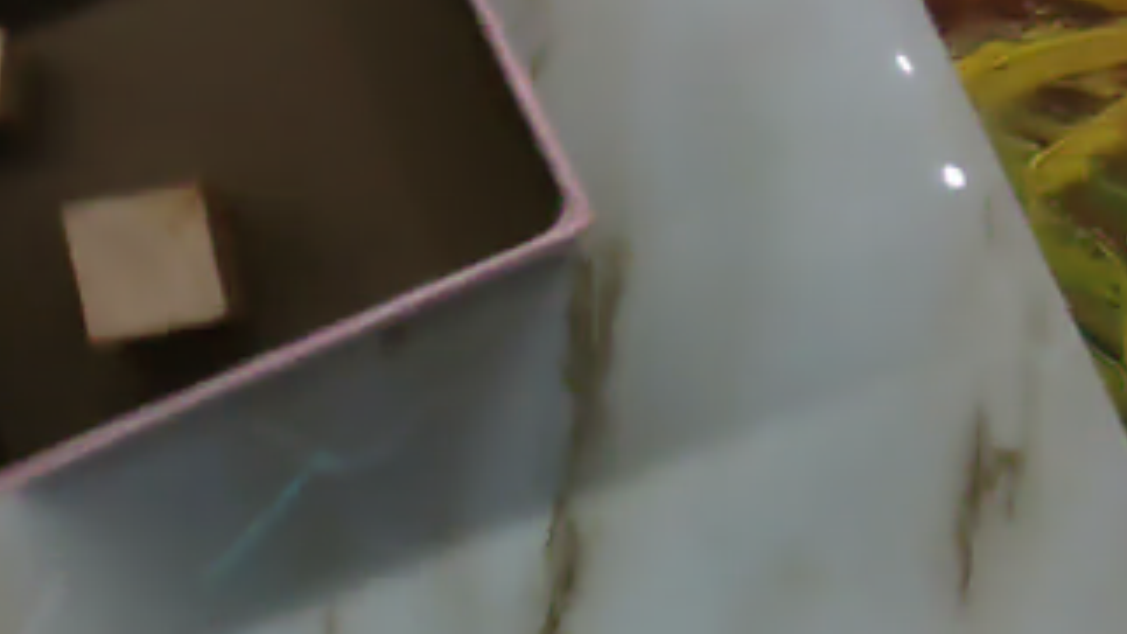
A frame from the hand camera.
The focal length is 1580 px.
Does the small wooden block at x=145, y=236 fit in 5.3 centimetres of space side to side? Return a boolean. true
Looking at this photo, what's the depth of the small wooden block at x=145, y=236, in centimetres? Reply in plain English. The photo places the small wooden block at x=145, y=236 at a depth of 33.8 centimetres.
